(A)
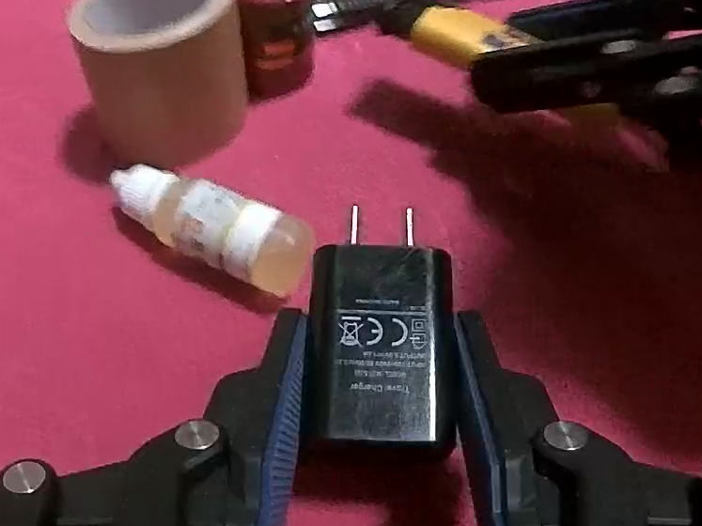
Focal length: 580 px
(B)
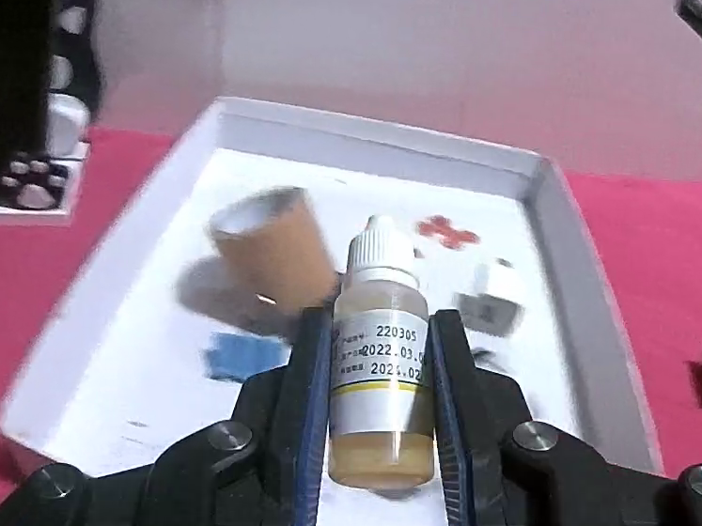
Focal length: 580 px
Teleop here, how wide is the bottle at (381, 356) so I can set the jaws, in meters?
~0.018 metres
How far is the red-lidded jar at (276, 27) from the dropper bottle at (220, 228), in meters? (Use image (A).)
~0.074 metres
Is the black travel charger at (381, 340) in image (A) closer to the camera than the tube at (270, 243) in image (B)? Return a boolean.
true
